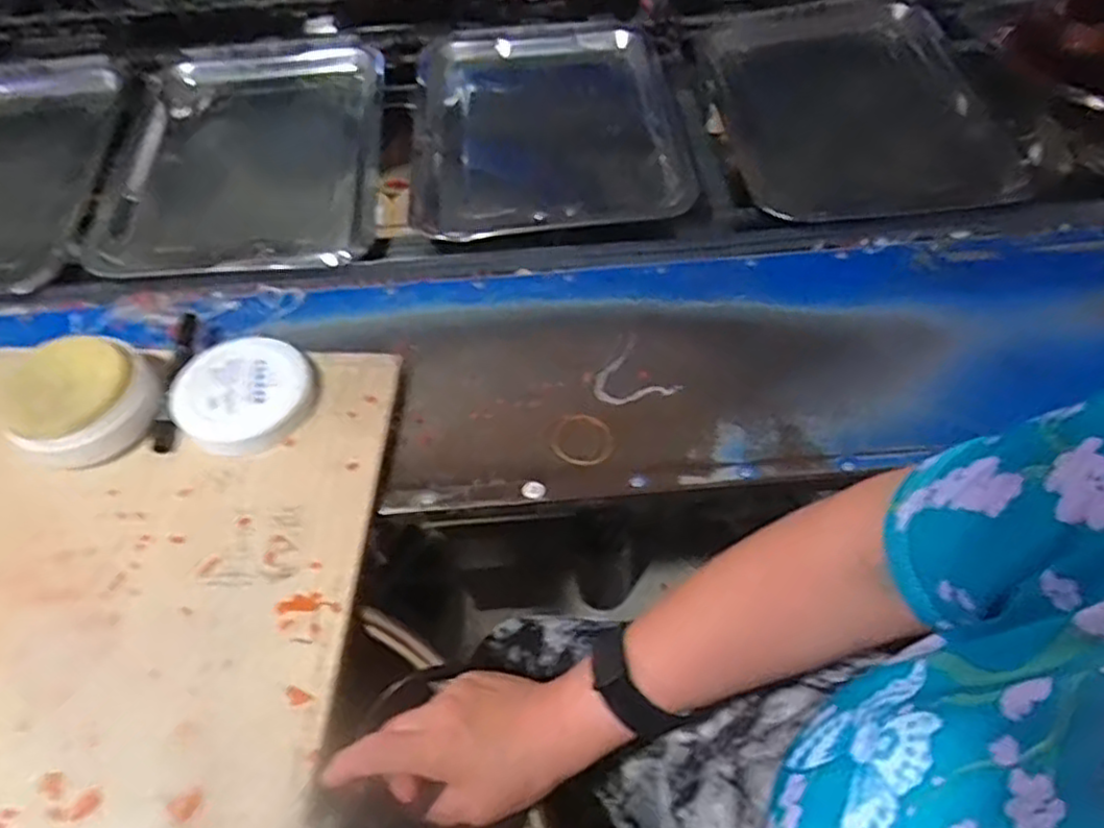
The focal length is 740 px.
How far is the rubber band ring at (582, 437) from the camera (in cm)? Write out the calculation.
Endpoints: (551, 441), (614, 441)
Actual size ≈ 5.1 cm
Size in the image = 614 - 551 = 63 px
Depth = focal length · actual size / size in the image = 740 · 5.1 / 63 = 59.9 cm
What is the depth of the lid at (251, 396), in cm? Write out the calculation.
Endpoints: (168, 396), (316, 396)
Actual size ≈ 11.7 cm
Size in the image = 316 - 168 = 148 px
Depth = focal length · actual size / size in the image = 740 · 11.7 / 148 = 58.5 cm
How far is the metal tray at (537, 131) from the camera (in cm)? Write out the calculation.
Endpoints: (411, 178), (698, 178)
Actual size ≈ 31.0 cm
Size in the image = 698 - 411 = 287 px
Depth = focal length · actual size / size in the image = 740 · 31.0 / 287 = 79.9 cm
